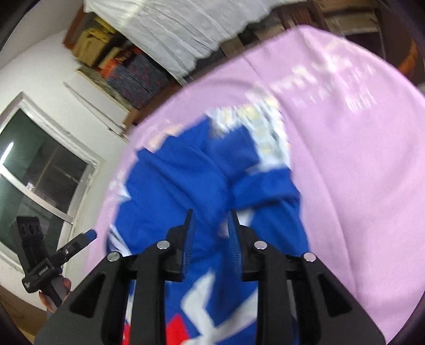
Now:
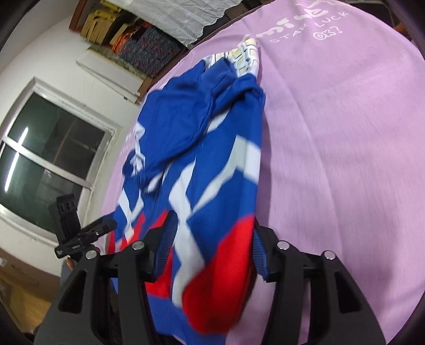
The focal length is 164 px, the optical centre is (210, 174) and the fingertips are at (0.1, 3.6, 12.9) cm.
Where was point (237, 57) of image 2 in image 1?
[256, 123]
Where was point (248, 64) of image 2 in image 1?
[277, 144]
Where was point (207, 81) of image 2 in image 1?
[220, 157]
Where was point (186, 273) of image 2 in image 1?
out of view
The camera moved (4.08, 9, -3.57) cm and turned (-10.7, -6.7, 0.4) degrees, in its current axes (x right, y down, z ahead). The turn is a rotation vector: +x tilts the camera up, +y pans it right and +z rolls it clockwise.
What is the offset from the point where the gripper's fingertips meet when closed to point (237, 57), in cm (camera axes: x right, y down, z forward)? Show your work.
Match in image 1: (256, 123)
Lens distortion: too large to triangulate
Depth: about 22.6 cm
Right of the camera: about 4.7 cm
Down from the camera: about -20.1 cm
From the fingertips = (right, down, depth) - fingertips = (4.7, -20.1, 22.6) - (0.1, 3.6, 12.9) = (4.6, -23.7, 9.7) cm
Would closing now pinch that exact spot? no
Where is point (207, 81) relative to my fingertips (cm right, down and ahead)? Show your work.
Match in image 1: (220, 157)
Lens distortion: too large to triangulate
Depth: about 22.4 cm
Right of the camera: about -0.4 cm
Down from the camera: about -14.3 cm
From the fingertips = (right, down, depth) - fingertips = (-0.4, -14.3, 22.4) - (0.1, 3.6, 12.9) = (-0.5, -17.9, 9.5) cm
Would closing now pinch that exact spot? no
